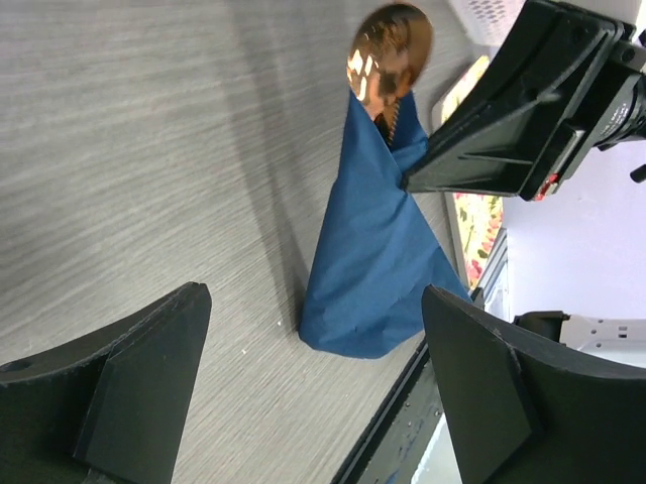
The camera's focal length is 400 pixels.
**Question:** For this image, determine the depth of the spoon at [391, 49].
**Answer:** 19.5cm

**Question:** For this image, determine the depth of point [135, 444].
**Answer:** 9.0cm

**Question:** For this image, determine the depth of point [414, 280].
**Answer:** 26.5cm

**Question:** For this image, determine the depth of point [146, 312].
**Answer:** 10.9cm

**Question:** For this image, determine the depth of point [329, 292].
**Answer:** 26.5cm

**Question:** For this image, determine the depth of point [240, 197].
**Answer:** 24.0cm

